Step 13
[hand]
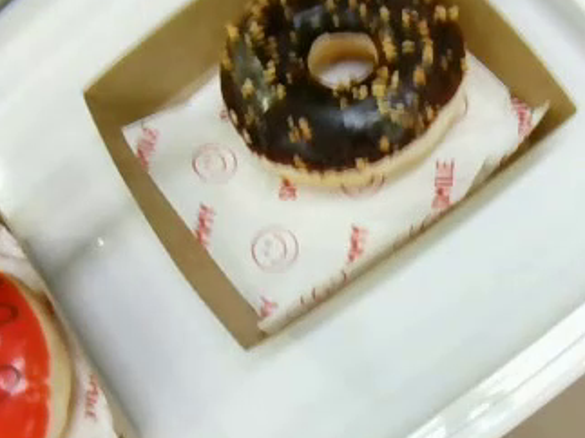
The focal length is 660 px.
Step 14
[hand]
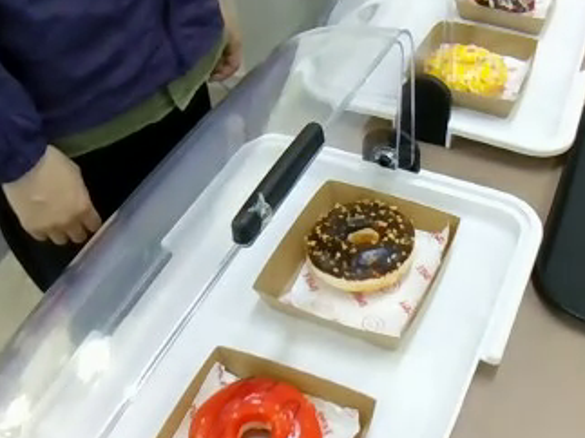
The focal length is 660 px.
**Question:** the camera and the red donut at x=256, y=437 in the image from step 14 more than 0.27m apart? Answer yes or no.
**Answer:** yes

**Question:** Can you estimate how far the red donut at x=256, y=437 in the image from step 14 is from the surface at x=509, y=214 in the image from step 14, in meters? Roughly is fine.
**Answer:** Close to 0.30m.

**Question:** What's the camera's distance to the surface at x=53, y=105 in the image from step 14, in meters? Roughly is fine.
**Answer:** Approximately 0.72m.

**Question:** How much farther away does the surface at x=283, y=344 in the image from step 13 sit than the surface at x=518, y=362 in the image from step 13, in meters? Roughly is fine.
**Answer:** 0.03m.

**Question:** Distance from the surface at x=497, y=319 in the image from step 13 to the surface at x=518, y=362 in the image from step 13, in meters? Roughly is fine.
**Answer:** It comes to 0.02m.

